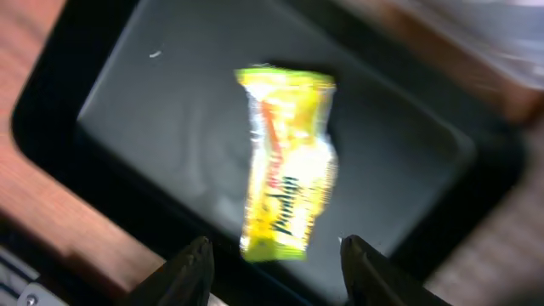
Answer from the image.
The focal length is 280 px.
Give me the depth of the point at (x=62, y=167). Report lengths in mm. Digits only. 186
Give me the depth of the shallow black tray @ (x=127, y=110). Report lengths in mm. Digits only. 206
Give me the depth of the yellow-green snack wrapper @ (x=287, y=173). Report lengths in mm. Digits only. 190
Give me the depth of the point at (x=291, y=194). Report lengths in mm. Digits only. 192
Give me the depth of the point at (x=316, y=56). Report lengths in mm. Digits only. 185
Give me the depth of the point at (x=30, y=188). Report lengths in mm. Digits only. 225
